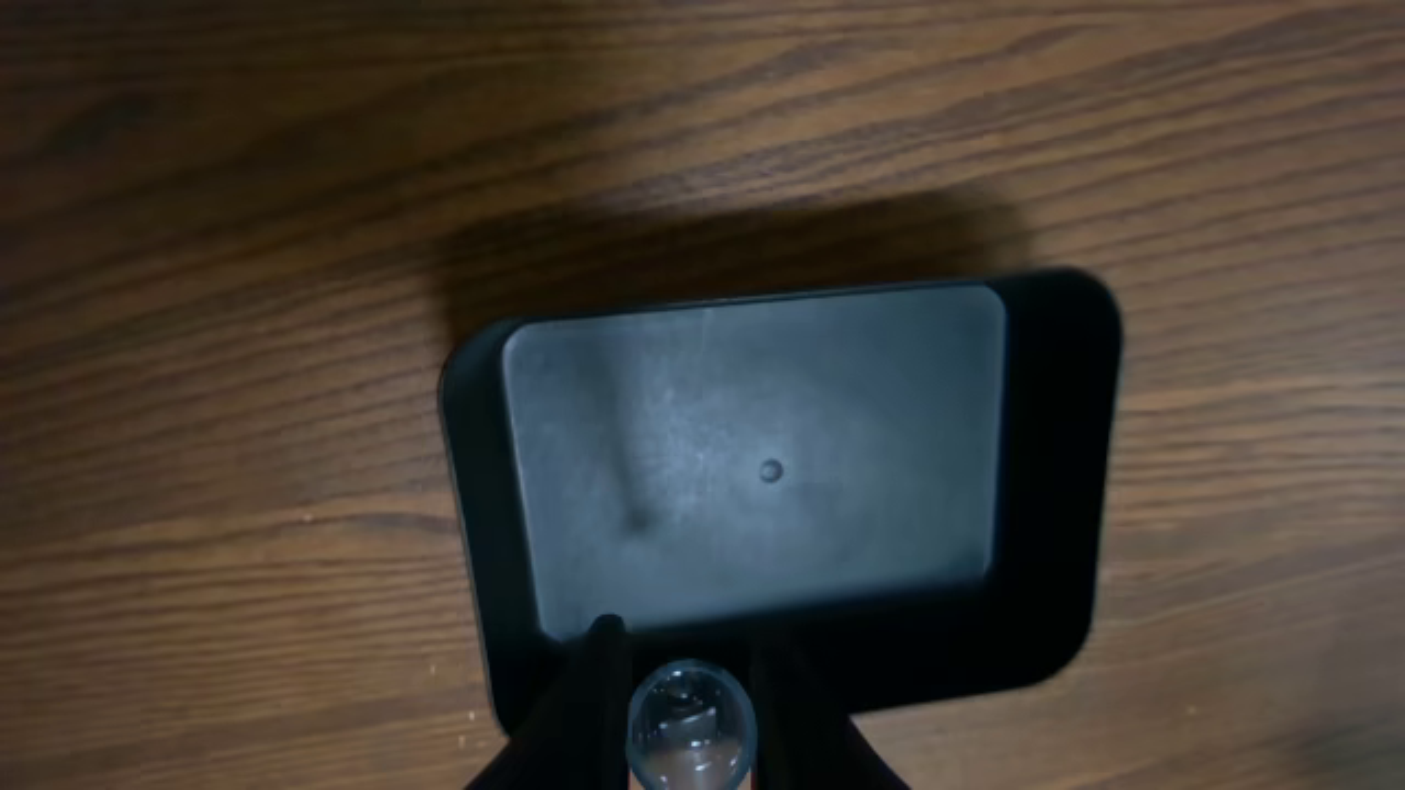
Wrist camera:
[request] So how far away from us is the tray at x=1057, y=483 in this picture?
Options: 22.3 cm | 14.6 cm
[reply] 22.3 cm
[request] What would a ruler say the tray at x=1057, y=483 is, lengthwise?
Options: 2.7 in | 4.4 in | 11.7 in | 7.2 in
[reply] 7.2 in
